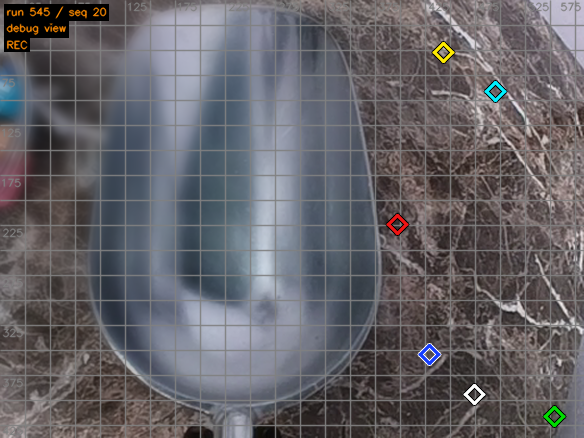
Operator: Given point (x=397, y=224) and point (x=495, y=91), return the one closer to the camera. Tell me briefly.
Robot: The nearer one is point (x=397, y=224).
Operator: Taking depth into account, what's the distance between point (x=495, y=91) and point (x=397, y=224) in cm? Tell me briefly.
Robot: approx 17 cm
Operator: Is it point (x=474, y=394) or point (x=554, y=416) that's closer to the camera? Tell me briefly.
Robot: I'd say point (x=474, y=394).
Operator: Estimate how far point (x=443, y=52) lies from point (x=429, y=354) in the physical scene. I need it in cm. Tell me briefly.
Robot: I get 21 cm.
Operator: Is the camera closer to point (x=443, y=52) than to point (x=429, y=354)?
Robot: no
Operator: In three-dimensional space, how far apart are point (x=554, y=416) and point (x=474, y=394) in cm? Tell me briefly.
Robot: My estimate is 13 cm.
